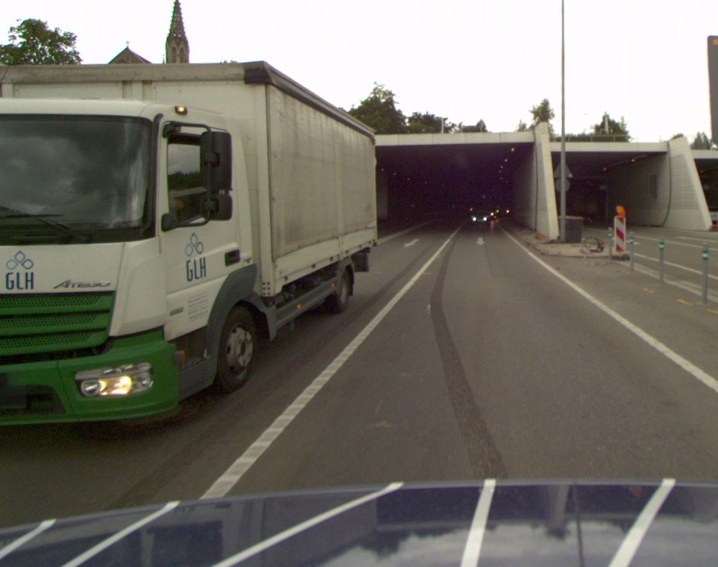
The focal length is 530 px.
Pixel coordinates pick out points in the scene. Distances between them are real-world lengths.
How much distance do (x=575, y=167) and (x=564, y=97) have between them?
31083 millimetres

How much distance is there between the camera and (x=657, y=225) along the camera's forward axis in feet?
112

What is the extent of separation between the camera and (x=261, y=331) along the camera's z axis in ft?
19.5

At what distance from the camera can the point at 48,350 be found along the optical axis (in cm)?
412

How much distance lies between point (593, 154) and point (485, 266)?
1036 inches

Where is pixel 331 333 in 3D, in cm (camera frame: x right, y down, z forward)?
(-30, 68, 797)

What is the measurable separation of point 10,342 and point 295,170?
2878 millimetres

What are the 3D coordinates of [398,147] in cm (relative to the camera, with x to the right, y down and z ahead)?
(253, -829, 3202)

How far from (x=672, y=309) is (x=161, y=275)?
287 inches

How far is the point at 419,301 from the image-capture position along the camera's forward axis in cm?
992

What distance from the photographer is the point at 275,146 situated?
18.2 feet

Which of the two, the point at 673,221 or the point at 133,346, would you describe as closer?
the point at 133,346

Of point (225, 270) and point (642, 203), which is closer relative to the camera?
point (225, 270)

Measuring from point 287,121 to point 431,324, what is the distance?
3.68 metres

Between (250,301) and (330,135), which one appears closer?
(250,301)

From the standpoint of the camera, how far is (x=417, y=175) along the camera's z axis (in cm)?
5938

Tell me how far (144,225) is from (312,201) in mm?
2526

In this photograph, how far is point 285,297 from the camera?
6019mm

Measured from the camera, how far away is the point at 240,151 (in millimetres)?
5452

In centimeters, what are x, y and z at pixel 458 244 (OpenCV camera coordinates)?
(456, -171, 2342)

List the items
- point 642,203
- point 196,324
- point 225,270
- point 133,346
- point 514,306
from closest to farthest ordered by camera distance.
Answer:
point 133,346 < point 196,324 < point 225,270 < point 514,306 < point 642,203

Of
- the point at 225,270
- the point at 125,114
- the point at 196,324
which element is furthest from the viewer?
the point at 125,114

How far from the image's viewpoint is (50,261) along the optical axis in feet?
13.4
